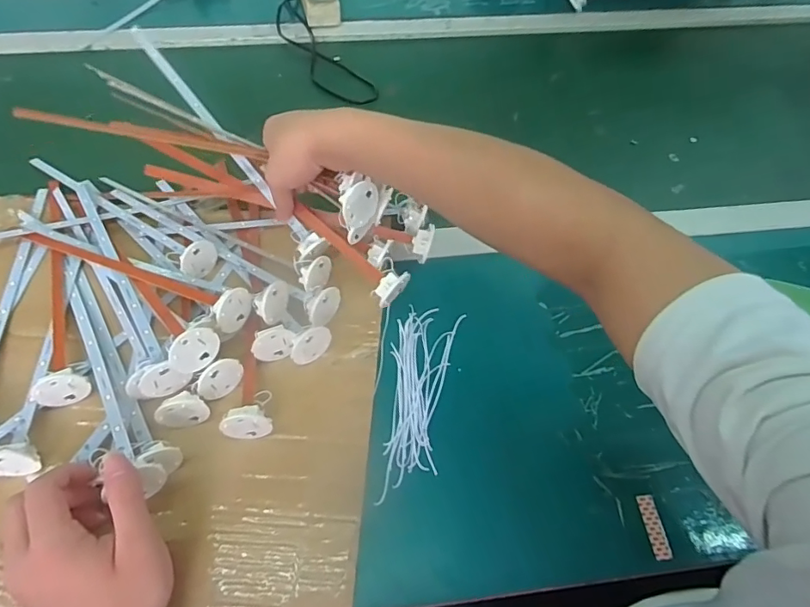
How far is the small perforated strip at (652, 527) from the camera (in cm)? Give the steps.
Opposite edges: (642, 494), (665, 560)
Physical span ≈ 5.3 cm
Span in the image = √((665 − 642)² + (560 − 494)²) = 70 px
Focal length ≈ 490 px
Distance = focal length × physical span ÷ span in the image = 490 × 5.3 ÷ 70 = 37.1 cm
